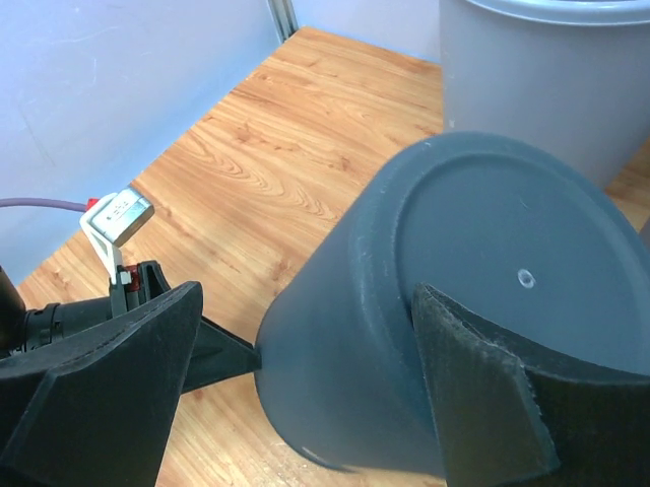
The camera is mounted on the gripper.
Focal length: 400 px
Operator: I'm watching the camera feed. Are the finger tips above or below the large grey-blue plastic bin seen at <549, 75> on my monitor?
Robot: Below.
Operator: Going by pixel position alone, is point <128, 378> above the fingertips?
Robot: No.
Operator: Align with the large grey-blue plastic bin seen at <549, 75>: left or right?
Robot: Right.
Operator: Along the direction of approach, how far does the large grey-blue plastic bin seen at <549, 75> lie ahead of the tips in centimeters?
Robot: Around 19.0 centimeters.
